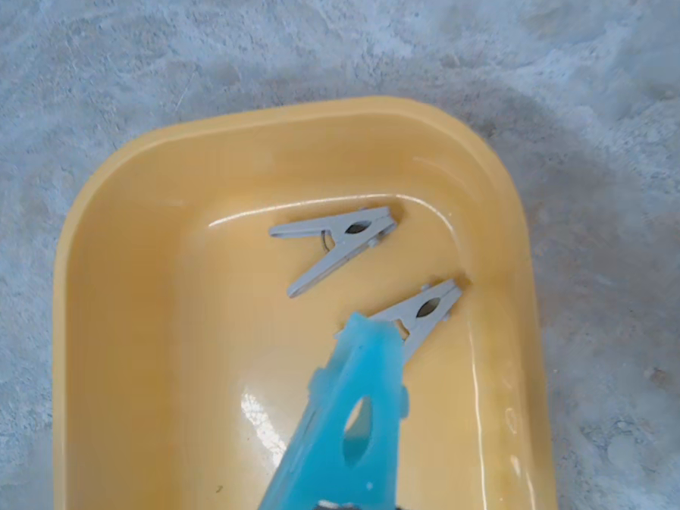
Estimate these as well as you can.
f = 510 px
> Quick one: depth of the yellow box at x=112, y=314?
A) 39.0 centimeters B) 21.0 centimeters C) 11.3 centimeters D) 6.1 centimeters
B
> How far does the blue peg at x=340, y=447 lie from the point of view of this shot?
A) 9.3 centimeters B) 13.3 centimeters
A
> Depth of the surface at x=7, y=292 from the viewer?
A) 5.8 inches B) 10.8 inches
B
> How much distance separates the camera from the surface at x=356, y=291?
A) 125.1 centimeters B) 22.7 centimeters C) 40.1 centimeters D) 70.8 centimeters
B
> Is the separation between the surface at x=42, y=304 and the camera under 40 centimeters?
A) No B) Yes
B
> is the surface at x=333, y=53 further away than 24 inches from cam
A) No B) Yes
A
